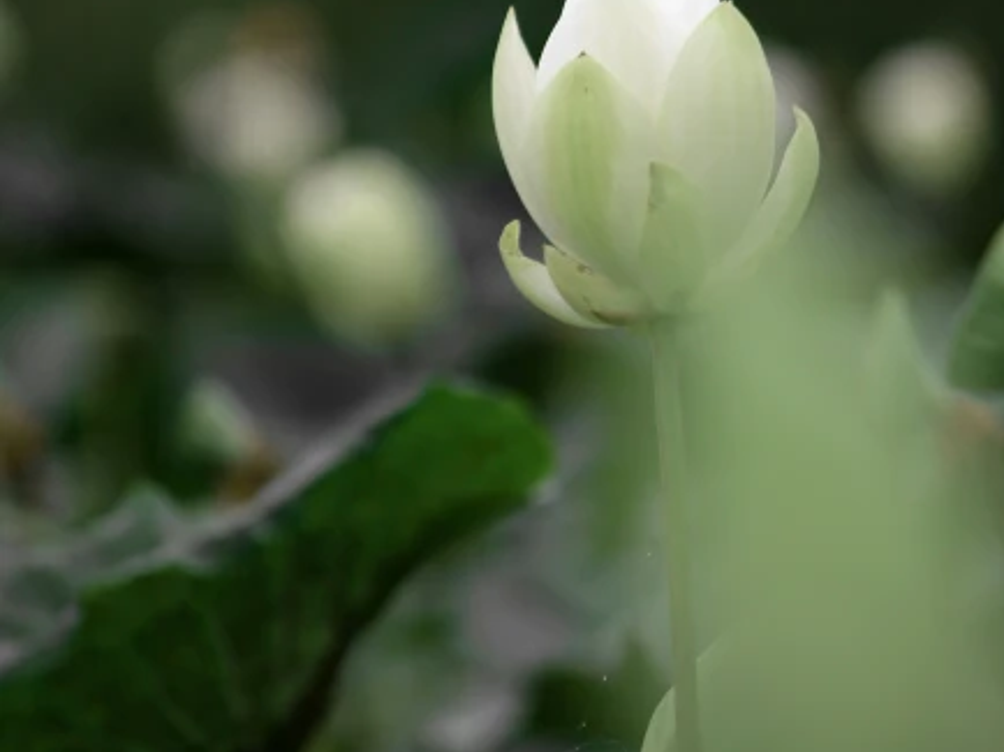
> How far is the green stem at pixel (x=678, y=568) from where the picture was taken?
102 cm
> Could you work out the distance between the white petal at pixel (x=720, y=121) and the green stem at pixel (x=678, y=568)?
14 cm
